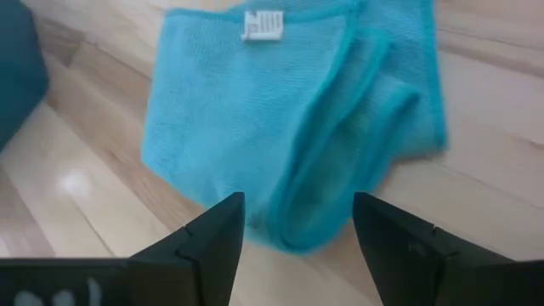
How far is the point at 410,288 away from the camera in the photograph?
69mm

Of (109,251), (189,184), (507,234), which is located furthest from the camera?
(109,251)

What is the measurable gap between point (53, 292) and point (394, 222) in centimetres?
7.5

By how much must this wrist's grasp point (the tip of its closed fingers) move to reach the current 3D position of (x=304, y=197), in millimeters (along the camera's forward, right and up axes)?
(21, 4, -2)

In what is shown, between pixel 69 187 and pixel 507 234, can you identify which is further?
pixel 69 187

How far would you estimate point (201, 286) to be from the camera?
0.200 ft

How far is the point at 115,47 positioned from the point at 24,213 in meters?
0.182

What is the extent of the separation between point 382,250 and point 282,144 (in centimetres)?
6.5

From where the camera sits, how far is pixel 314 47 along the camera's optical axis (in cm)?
13.5

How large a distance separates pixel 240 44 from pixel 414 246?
0.429 ft

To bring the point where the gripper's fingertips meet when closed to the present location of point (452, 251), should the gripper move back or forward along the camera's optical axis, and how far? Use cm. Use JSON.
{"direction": "back", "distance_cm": 4.8}

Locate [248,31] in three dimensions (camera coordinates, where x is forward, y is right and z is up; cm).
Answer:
(15.0, -1.3, 6.8)

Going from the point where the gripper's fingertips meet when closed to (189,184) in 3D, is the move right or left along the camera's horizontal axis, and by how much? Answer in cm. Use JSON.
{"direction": "left", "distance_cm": 5.6}

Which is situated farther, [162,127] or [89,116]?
[89,116]

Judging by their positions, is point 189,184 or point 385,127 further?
point 189,184

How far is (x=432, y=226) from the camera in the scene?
74 mm

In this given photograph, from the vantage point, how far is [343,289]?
0.411 feet

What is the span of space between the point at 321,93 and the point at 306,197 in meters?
0.049

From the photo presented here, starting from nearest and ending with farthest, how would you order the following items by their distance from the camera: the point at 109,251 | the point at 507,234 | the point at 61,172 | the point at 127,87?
1. the point at 507,234
2. the point at 109,251
3. the point at 127,87
4. the point at 61,172

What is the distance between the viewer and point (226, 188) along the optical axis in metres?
0.139

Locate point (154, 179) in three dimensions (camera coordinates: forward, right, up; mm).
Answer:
(192, -83, -17)

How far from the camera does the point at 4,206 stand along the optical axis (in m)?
0.280

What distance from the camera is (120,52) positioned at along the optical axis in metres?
0.239

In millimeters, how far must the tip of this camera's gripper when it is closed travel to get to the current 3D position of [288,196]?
18

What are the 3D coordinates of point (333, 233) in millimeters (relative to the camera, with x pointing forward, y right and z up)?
(126, 28, -36)

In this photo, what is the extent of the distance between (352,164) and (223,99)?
0.250 feet

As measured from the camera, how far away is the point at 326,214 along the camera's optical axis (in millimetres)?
126
